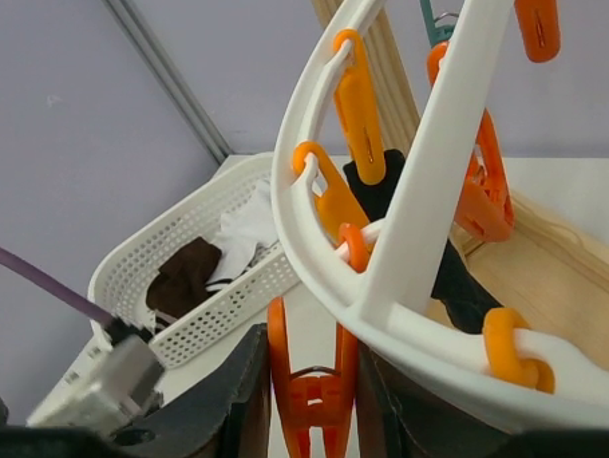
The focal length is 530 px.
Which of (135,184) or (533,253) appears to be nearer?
(533,253)

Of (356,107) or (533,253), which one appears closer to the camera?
(356,107)

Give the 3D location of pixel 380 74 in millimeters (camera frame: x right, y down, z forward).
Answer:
(61, -122, 424)

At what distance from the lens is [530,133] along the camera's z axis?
0.684 meters

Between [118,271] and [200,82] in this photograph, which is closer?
[118,271]

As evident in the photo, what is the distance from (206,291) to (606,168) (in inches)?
21.45

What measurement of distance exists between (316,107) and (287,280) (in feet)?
1.671

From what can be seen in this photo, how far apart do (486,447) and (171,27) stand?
2.971ft

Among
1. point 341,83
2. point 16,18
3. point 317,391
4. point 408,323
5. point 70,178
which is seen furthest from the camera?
point 70,178

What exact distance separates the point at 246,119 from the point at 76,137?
28.5cm

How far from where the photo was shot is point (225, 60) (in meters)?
0.867

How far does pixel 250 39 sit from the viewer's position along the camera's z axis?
2.634 feet

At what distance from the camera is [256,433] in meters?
0.100

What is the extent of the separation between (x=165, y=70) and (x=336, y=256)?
2.926ft

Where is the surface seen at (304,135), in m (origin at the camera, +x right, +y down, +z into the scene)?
(0.000, -0.033, 0.190)

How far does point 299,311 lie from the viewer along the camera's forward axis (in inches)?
27.00

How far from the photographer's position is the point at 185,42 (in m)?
0.880

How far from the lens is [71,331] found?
33.77 inches

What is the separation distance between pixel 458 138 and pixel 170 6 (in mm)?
807

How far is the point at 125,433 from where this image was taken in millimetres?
76

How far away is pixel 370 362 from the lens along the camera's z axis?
11.1 cm

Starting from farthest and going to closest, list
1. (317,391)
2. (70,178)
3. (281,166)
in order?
(70,178), (281,166), (317,391)

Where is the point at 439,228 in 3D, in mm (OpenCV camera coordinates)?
(31, 0, 118)
